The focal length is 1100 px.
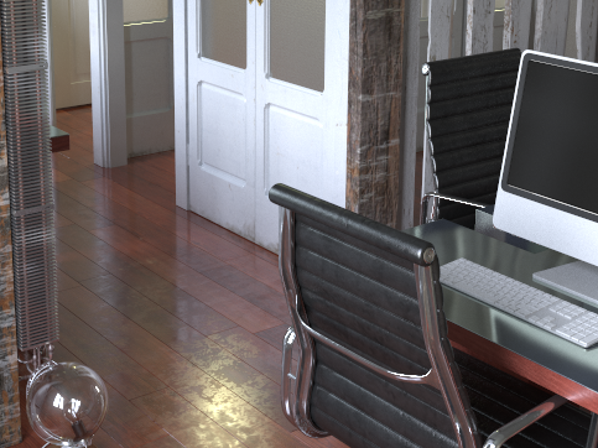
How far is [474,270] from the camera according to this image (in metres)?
2.48

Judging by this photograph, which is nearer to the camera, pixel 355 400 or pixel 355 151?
pixel 355 400

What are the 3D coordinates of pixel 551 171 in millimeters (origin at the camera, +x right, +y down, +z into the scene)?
(555, -117, 2433)

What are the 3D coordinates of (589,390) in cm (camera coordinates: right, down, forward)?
(52, 29, 202)

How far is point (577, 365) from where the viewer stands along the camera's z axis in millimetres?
2094

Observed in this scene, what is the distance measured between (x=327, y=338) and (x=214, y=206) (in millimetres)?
2779

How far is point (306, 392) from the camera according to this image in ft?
7.86

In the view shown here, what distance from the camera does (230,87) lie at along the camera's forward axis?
4584 mm

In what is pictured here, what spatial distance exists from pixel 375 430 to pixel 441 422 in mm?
198

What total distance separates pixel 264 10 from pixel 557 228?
2.16 m

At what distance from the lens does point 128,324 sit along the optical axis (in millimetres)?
3924

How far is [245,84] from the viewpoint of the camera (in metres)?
4.49

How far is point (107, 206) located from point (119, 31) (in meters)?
0.95

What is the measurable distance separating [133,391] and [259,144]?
1.37m

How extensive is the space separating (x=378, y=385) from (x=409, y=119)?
1.66 m

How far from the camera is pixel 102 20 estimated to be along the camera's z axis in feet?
17.7

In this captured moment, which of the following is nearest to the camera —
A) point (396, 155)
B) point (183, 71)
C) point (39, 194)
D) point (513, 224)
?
point (513, 224)

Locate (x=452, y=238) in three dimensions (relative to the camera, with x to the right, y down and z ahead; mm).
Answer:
(373, 32, 2704)

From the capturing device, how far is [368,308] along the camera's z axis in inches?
81.9

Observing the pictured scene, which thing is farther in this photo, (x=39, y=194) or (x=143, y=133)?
(x=143, y=133)

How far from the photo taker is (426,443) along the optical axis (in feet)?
7.06

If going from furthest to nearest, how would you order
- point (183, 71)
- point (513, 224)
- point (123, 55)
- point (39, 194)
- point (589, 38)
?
point (123, 55) > point (183, 71) > point (589, 38) > point (39, 194) > point (513, 224)

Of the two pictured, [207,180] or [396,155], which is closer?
[396,155]
